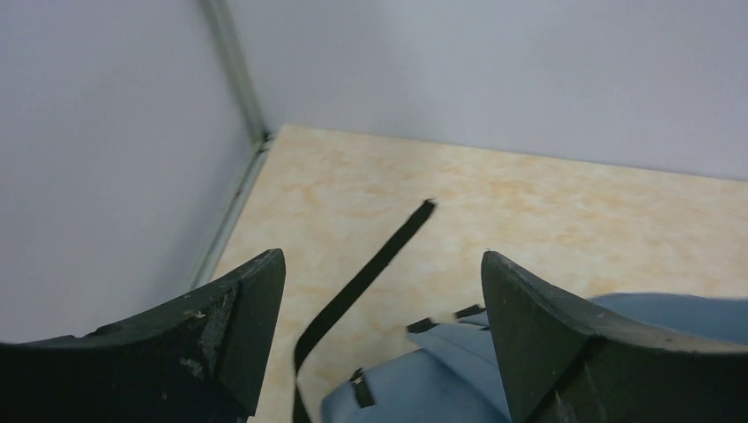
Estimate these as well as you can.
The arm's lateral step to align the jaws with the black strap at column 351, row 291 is 4.1 cm left.
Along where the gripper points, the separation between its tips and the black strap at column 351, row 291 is 18.2 cm.
